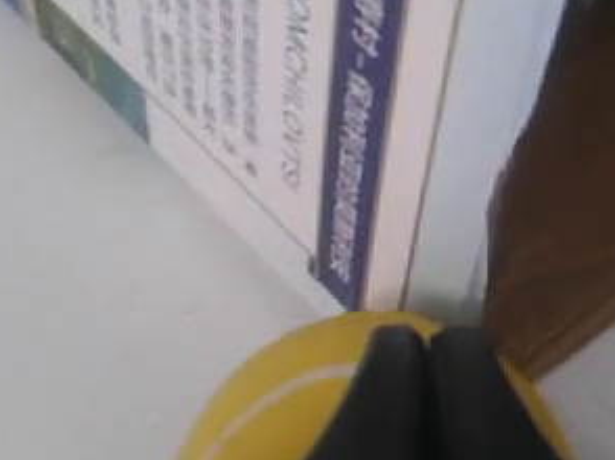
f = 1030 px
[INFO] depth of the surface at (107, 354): 19.6 cm
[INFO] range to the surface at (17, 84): 23.4 cm
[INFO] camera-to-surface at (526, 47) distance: 10.9 cm
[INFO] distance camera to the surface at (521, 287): 20.9 cm
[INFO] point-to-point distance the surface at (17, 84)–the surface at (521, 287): 11.9 cm
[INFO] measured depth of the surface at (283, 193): 17.2 cm
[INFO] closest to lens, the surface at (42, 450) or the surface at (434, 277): the surface at (434, 277)
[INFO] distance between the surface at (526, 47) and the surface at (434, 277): 4.9 cm
